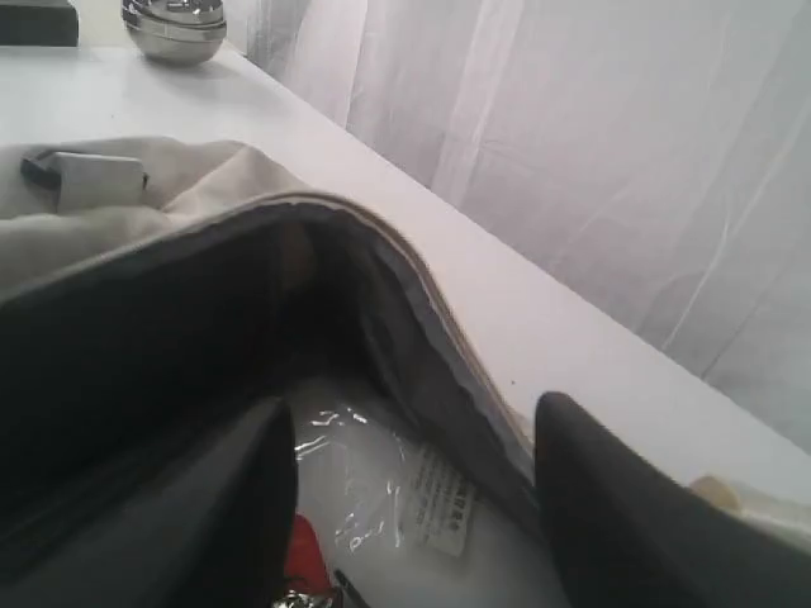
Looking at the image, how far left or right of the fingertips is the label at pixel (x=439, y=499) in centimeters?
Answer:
right: 1.7 cm
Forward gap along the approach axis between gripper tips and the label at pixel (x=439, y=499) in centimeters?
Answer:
roughly 14.7 cm
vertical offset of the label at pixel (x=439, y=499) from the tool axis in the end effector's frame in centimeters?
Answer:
down: 13.5 cm
